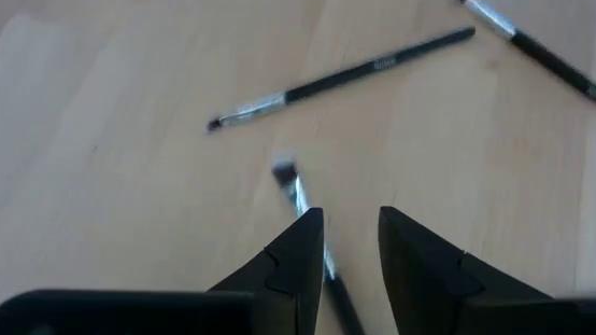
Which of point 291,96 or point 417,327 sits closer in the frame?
point 417,327

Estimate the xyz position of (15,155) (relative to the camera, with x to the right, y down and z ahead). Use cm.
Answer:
(-11.7, -0.5, 14.7)

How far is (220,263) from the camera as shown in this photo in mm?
137

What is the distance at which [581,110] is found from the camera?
16.0cm

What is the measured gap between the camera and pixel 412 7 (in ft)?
0.567

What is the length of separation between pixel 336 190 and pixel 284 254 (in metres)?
0.076

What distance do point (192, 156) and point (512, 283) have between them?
0.406 ft

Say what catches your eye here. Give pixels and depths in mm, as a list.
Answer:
- silver-ferruled brush (299, 194): 145 mm

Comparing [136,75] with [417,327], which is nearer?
[417,327]

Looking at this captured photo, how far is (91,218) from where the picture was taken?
0.461 feet

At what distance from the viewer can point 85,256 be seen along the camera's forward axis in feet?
0.447

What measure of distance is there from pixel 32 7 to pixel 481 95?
216 mm

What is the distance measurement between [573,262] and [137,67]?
207mm

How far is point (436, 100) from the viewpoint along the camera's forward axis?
0.159m

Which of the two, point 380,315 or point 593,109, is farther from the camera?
point 593,109

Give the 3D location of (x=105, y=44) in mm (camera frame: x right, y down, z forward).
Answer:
(-89, -57, 162)

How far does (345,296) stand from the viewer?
0.134m

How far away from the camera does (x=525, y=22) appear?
17.3 centimetres
